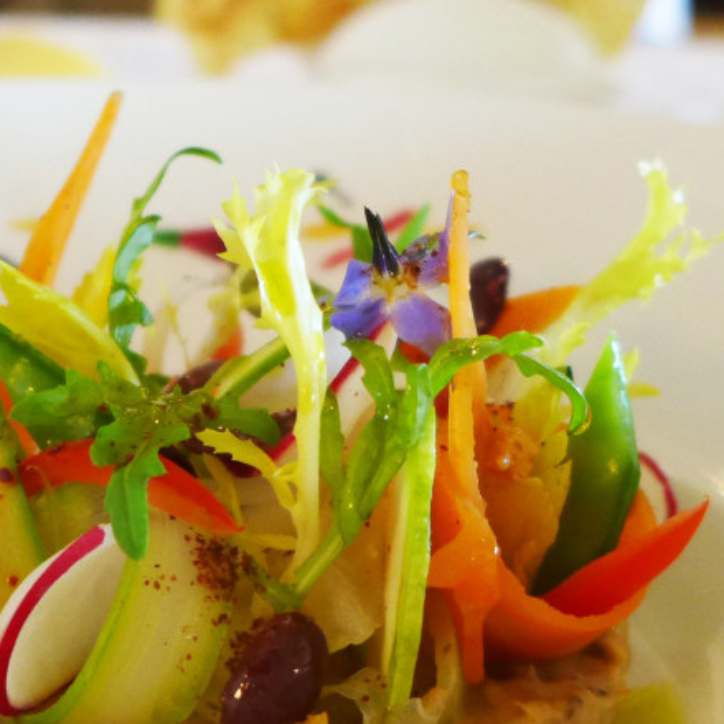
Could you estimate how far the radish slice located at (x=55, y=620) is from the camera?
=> 6.9 inches
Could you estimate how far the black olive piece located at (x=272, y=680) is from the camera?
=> 6.9 inches
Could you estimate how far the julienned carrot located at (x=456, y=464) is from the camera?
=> 7.0 inches
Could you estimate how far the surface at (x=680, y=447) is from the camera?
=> 9.0 inches
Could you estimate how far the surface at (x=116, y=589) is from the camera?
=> 7.1 inches
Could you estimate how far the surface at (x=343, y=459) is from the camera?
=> 7.1 inches
